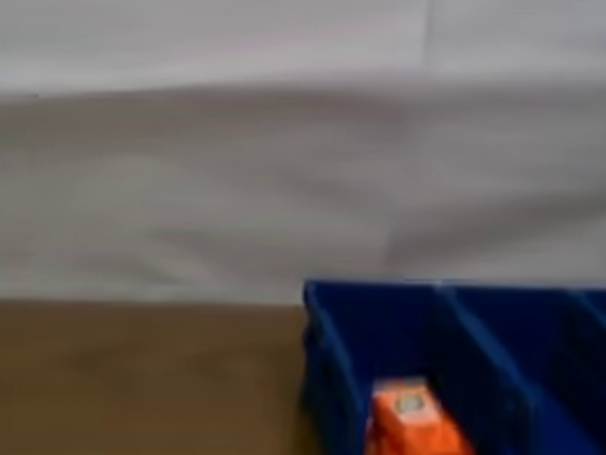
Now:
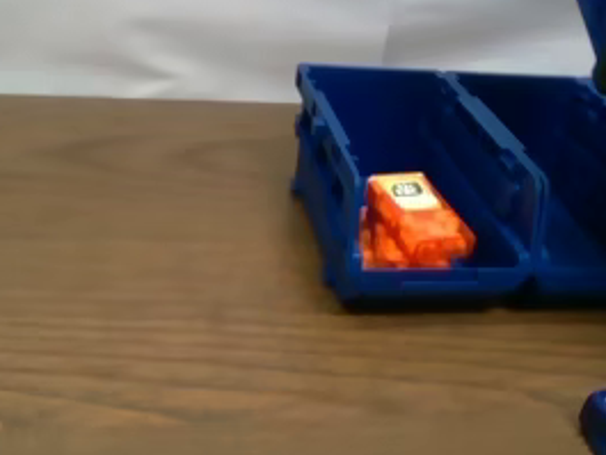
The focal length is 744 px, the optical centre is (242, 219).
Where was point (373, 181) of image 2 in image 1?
[377, 397]
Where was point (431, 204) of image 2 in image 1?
[433, 419]
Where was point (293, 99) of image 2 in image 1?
[300, 301]
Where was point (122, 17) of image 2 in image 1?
[139, 228]
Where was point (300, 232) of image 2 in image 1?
[308, 443]
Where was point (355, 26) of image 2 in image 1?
[356, 235]
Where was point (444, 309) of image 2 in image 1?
out of view
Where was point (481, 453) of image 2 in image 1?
out of view
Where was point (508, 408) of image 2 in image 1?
out of view
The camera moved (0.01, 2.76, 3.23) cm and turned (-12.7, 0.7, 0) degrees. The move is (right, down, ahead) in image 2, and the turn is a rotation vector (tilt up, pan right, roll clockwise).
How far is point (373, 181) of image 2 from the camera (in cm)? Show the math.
In image 1: (377, 397)
Lens distortion: small
Corrected for the turn = (377, 397) rotated by (12.7, -0.7, 0) degrees = (364, 229)
Disparity in y = 229 - 181 = 48 px
Pixels from centre = 229 - 219 = 10 px
Depth = (focal length * move down - pixels from centre * move ahead) / disparity = (744 * 2.76 - 10 * 3.23) / 48 = (2053.44 - 32.3) / 48 = 2021.14 / 48 = 42.1 cm
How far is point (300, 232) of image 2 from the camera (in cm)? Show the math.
In image 1: (308, 443)
Lens distortion: small
Corrected for the turn = (308, 443) rotated by (12.7, -0.7, 0) degrees = (296, 272)
Disparity in y = 272 - 232 = 40 px
Pixels from centre = 272 - 219 = 53 px
Depth = (focal length * move down - pixels from centre * move ahead) / disparity = (744 * 2.76 - 53 * 3.23) / 40 = (2053.44 - 171.19) / 40 = 1882.25 / 40 = 47.1 cm
